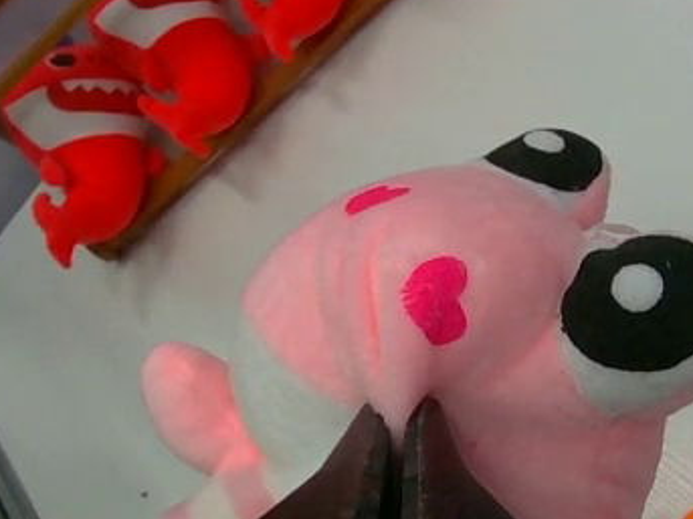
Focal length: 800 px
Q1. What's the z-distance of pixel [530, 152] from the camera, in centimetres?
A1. 18.6

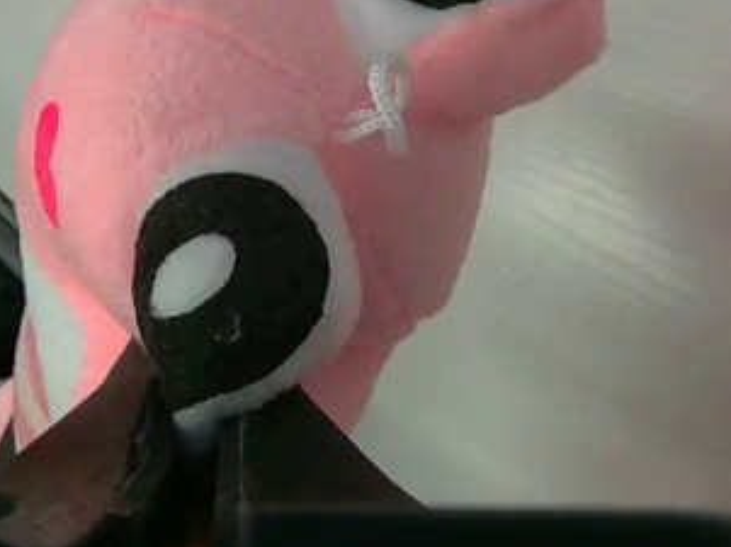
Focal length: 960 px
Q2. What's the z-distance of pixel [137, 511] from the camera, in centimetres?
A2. 7.1

